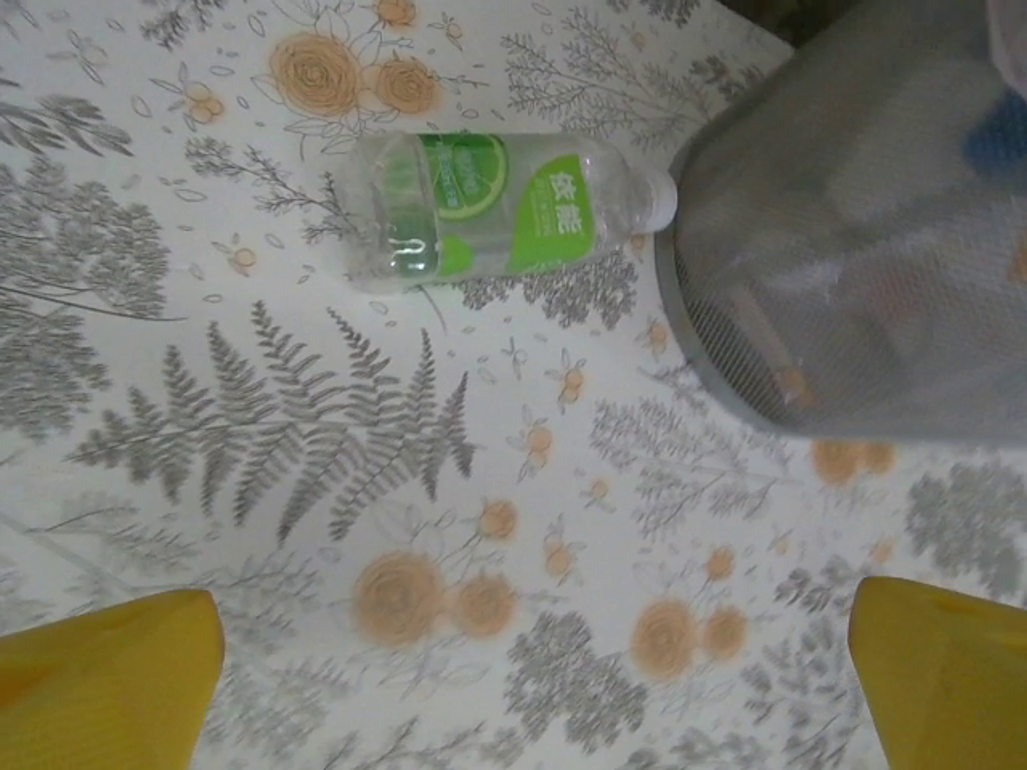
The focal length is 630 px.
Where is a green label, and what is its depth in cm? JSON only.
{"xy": [554, 233], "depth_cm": 26.3}
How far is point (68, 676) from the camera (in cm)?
6.8
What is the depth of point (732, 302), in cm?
30.0
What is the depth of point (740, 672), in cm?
34.9
